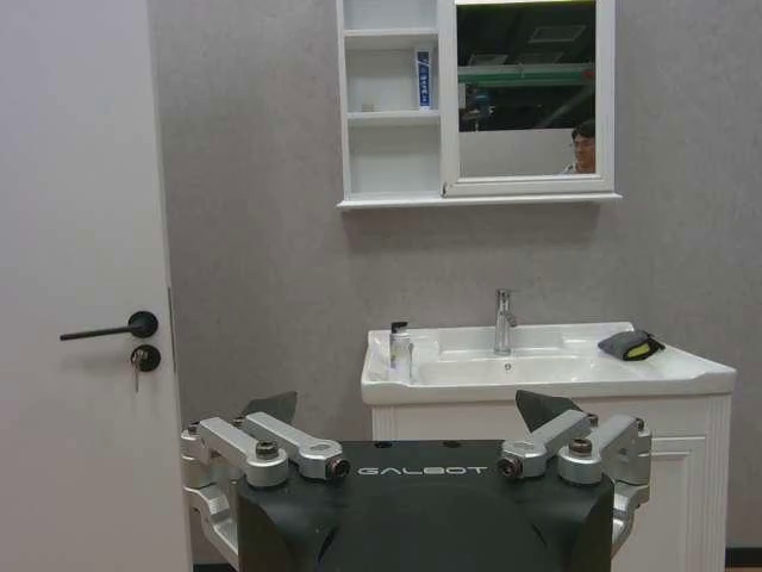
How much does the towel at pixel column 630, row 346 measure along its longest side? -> 0.15 m
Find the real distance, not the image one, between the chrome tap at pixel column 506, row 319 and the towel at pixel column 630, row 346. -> 0.33 m
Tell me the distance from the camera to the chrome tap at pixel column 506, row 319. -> 1.34 m
